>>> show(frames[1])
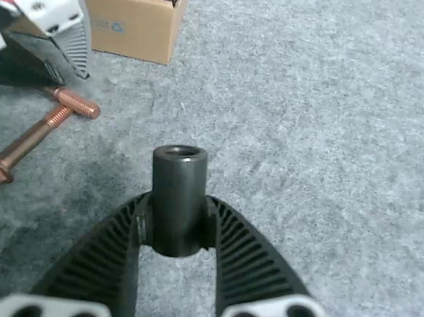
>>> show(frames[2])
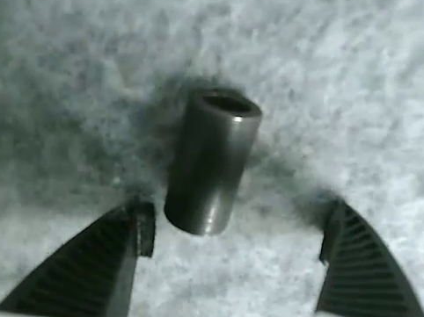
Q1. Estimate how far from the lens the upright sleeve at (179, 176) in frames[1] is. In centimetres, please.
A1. Around 11.0 cm

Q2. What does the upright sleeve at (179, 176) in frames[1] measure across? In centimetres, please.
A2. Around 1.8 cm

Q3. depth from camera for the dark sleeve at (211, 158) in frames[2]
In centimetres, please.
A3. Around 10.4 cm

